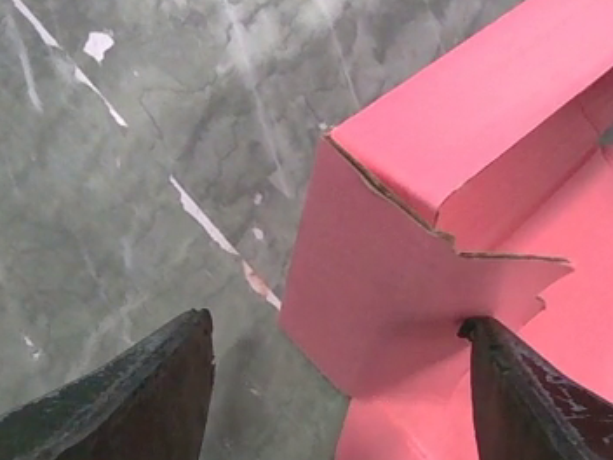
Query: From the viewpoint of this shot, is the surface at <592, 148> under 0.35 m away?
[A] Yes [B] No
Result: [A] Yes
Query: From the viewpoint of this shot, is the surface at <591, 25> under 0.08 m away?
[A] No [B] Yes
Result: [A] No
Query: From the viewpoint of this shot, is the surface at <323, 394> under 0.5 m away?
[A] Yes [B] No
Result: [A] Yes
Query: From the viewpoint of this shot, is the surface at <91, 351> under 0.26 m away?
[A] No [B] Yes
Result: [B] Yes
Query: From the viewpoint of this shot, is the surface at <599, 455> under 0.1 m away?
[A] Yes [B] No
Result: [A] Yes
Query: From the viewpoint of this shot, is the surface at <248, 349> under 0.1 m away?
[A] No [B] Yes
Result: [A] No
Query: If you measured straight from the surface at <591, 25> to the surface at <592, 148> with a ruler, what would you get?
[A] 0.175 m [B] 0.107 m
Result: [B] 0.107 m
